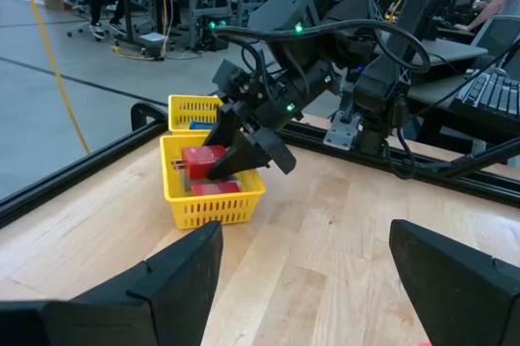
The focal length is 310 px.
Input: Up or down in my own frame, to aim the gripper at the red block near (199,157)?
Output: Down
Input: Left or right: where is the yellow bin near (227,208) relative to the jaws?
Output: Left
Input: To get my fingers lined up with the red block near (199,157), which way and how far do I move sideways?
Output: 10.9cm left
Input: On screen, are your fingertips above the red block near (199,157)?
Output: No
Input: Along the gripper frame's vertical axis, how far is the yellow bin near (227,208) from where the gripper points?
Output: 10.4cm down
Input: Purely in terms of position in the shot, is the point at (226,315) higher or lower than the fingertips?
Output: Lower
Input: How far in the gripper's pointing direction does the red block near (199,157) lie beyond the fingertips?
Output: Approx. 28.7cm
